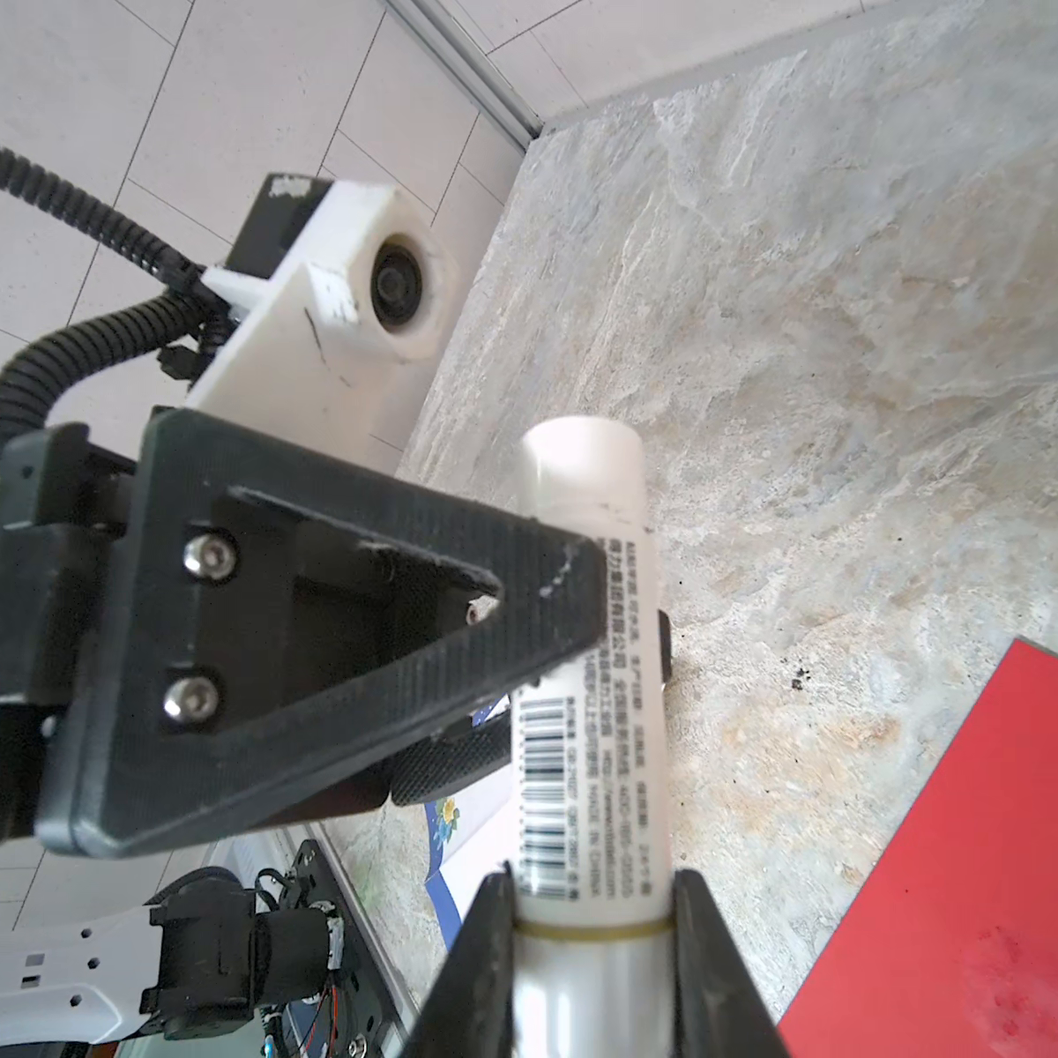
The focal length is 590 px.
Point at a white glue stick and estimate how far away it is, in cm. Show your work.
Position in the image: (592, 868)
Opposite edges: (513, 738), (665, 737)
Span in pixels = √((665 − 513)² + (738 − 737)²) = 152 px
Physical span ≈ 2.3 cm
Distance from the camera = focal length × physical span ÷ span in pixels = 590 × 2.3 ÷ 152 = 8.9 cm
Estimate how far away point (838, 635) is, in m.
0.301
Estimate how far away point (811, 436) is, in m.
0.341
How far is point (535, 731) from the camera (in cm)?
9.0
